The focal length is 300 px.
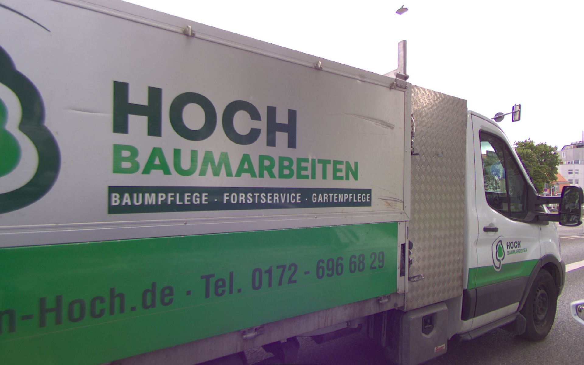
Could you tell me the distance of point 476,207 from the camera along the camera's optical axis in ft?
8.57

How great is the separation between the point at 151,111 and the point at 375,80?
1.32 meters

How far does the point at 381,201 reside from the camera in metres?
1.85

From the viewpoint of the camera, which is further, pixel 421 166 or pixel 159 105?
pixel 421 166

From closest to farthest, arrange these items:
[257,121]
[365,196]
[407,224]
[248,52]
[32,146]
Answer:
1. [32,146]
2. [248,52]
3. [257,121]
4. [365,196]
5. [407,224]

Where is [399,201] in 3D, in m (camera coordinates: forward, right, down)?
(2.01, 0.73, 0.12)

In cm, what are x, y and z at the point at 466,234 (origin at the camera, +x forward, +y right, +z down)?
(237, 139, 40)

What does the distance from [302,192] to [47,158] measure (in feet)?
3.37

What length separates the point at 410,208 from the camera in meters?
2.03

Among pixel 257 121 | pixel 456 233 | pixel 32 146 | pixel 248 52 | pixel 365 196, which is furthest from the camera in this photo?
pixel 456 233

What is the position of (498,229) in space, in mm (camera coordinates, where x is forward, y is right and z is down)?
(2710, 1882, 412)

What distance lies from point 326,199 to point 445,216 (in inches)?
52.9

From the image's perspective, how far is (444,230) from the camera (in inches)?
87.7

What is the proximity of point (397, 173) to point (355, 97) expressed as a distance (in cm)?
59

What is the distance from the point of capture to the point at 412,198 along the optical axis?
6.73ft

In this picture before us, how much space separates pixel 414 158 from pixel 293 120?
105cm

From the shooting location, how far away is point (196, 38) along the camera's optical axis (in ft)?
3.81

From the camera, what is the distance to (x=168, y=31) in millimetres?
1108

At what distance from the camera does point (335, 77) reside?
184 cm

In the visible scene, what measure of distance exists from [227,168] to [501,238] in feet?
8.78

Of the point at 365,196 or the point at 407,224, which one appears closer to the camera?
the point at 365,196

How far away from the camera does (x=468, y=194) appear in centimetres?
262
